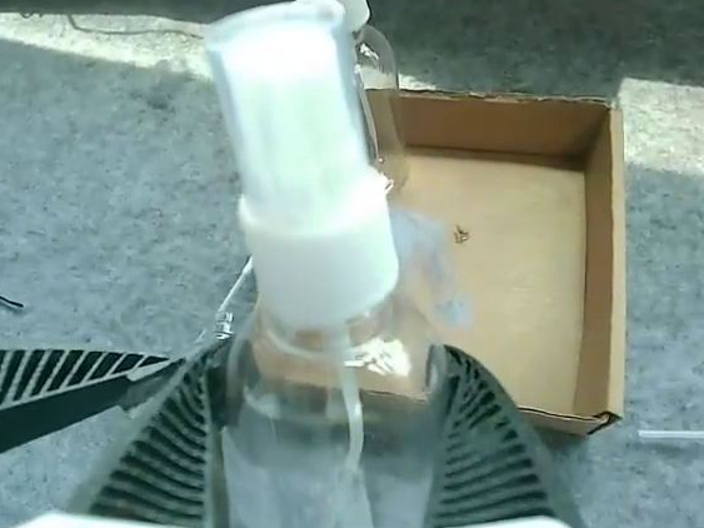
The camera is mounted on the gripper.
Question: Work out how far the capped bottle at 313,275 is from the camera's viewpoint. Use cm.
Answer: 9.3 centimetres.

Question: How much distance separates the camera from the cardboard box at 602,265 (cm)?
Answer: 25.2 centimetres.

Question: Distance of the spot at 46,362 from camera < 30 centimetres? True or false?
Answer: True.

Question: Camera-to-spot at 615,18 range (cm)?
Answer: 35.2 centimetres.

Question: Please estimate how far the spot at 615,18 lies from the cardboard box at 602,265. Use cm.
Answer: 19.3 centimetres.

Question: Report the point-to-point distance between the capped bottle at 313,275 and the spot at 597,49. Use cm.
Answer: 32.4 centimetres.

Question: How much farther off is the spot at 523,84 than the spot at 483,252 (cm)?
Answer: 4.8 centimetres.

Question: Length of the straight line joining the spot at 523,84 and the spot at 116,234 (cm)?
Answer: 25.7 centimetres.

